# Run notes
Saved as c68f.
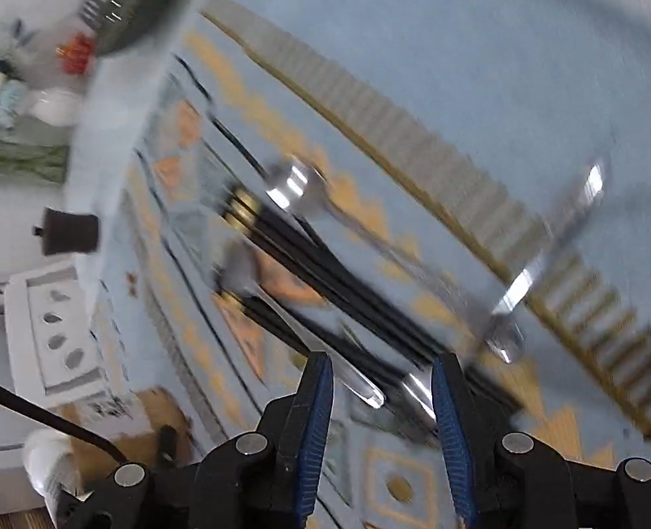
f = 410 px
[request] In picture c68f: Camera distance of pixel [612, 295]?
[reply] 131 mm
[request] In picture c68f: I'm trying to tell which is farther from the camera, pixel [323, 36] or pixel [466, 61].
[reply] pixel [323, 36]
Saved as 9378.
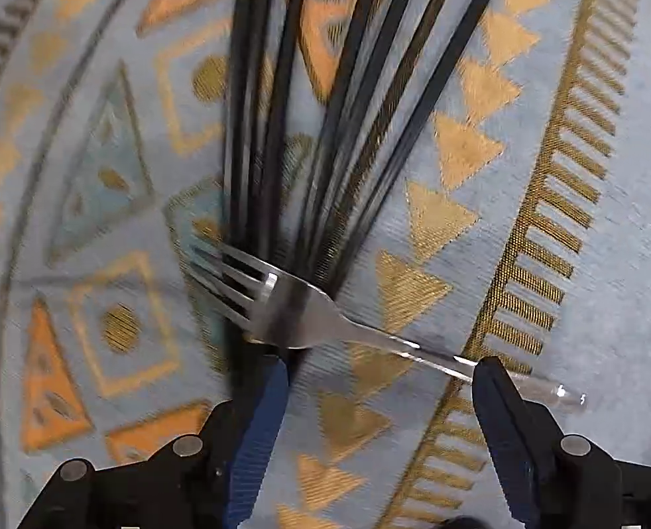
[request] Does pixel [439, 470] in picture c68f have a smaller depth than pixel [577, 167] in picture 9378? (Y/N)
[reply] N
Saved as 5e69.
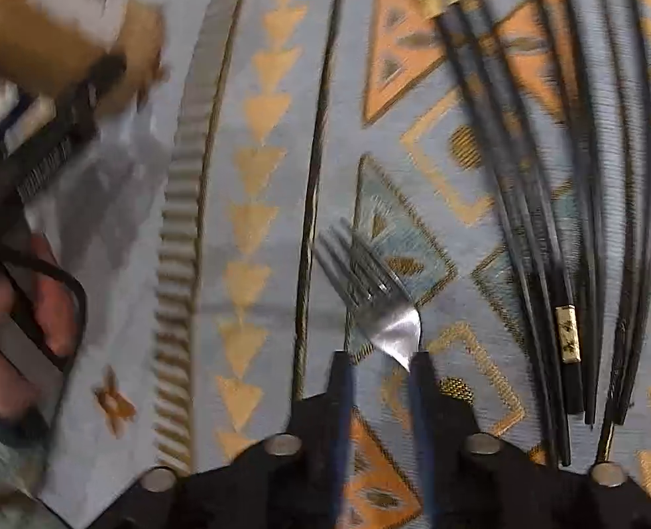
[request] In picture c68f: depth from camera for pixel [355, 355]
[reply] 222 mm
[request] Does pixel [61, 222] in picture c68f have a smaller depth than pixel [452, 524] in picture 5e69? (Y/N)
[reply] N
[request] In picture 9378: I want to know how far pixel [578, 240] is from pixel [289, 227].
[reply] 127 mm
